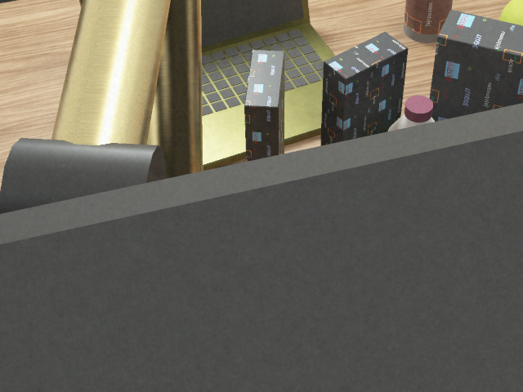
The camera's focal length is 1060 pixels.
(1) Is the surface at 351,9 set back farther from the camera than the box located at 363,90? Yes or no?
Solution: yes
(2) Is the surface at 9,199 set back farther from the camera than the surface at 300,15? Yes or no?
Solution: no
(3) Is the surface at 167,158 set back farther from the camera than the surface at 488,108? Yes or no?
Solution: no
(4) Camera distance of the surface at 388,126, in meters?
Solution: ~1.24 m
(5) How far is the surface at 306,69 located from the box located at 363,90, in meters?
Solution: ~0.25 m
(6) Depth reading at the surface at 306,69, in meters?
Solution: ~1.40 m
